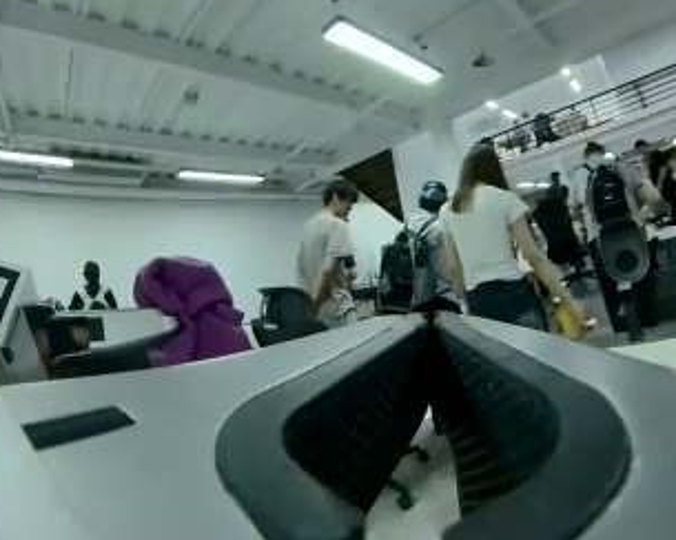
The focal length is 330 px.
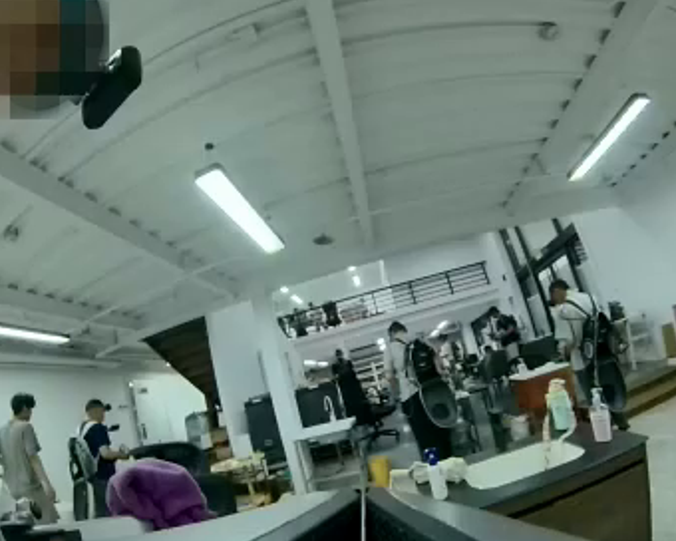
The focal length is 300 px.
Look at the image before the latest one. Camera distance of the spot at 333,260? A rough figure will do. around 2.1 m
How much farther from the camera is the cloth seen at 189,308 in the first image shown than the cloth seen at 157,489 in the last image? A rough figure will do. 0.1 m
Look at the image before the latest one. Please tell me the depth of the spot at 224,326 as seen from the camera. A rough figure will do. around 0.3 m
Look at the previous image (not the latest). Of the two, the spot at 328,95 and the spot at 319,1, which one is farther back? the spot at 328,95
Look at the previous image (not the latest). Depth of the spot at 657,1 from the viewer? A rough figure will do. around 1.4 m
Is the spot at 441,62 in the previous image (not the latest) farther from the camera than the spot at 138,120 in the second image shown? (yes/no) yes
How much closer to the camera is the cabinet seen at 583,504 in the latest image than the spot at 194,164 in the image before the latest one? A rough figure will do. 3.6 m
